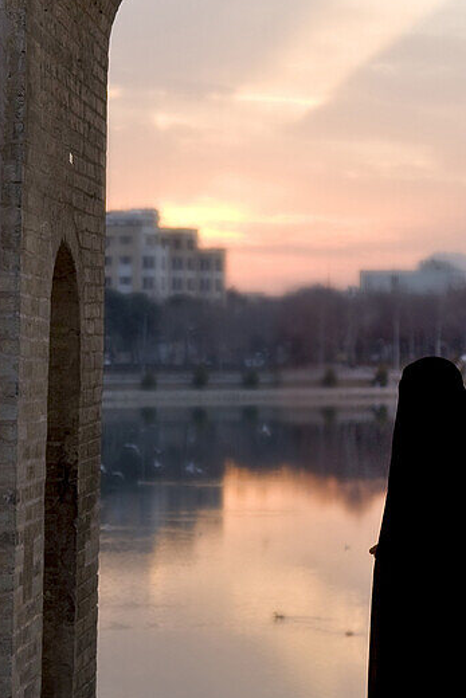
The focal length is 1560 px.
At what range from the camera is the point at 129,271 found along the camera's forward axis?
135 ft

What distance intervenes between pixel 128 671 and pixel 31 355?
854 cm

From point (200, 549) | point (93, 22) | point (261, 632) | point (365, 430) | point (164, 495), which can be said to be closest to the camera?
point (93, 22)

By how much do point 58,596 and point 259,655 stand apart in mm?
8620

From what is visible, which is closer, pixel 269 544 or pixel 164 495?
pixel 269 544

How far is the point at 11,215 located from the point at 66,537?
1.50 m

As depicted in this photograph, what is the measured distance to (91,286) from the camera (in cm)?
600

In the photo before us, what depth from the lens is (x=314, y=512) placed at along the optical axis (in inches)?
1064

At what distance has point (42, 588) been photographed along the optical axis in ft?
17.0

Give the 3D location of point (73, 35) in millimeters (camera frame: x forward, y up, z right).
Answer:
(5397, 1092, -558)

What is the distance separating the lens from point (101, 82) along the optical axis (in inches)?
236

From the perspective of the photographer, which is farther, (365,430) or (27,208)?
(365,430)

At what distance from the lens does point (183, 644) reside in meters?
14.5

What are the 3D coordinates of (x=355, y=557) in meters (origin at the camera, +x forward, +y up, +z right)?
(21.21, -2.81, 1.65)

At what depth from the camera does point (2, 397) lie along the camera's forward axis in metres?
4.67

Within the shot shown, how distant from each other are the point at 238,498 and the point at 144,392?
1174 cm

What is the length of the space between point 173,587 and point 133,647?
13.9 feet

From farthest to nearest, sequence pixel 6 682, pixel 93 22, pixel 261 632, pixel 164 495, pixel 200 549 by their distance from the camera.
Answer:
1. pixel 164 495
2. pixel 200 549
3. pixel 261 632
4. pixel 93 22
5. pixel 6 682

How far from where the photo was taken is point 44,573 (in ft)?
18.9

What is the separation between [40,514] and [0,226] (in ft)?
3.25

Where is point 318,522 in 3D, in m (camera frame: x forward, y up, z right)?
(25.48, -2.81, 1.40)

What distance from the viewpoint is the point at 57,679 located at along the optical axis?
5.76 meters

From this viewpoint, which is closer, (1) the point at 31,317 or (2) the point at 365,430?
(1) the point at 31,317
